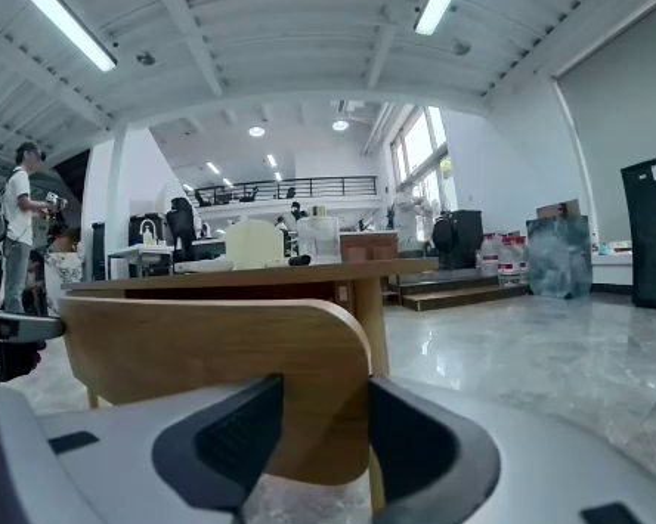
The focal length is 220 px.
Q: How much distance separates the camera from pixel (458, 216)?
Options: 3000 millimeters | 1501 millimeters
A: 3000 millimeters
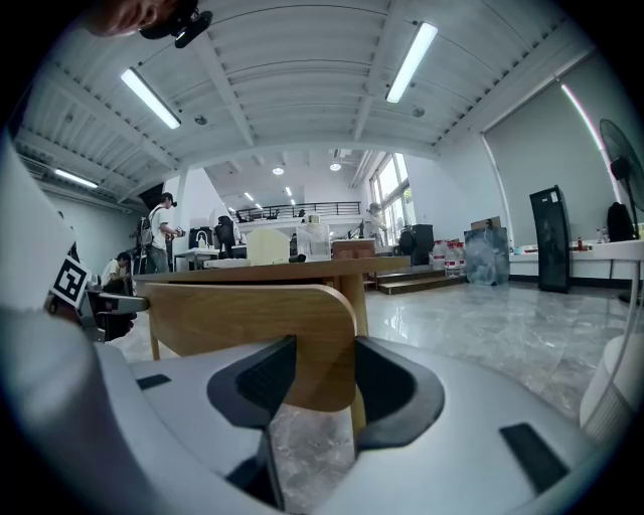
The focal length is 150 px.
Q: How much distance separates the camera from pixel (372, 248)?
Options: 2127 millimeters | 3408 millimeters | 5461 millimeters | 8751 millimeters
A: 2127 millimeters
